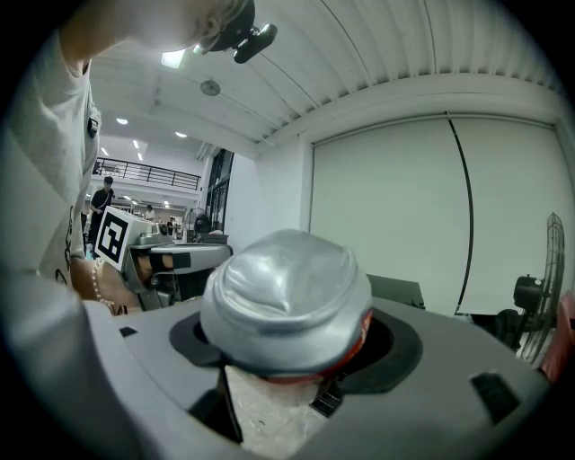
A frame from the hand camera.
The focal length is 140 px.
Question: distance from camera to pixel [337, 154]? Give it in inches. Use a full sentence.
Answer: The camera is separated from pixel [337, 154] by 60.8 in.

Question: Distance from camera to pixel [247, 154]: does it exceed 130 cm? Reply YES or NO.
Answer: YES

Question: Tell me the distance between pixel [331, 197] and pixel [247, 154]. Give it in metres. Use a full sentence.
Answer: The vector from pixel [331, 197] to pixel [247, 154] has a length of 1.718 m.

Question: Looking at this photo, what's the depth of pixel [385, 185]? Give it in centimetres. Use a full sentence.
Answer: In this image, the depth of pixel [385, 185] is roughly 117.8 cm.

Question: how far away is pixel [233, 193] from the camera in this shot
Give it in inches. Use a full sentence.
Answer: Pixel [233, 193] sits 116.6 in from the camera.

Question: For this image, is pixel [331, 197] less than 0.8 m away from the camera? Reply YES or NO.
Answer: NO

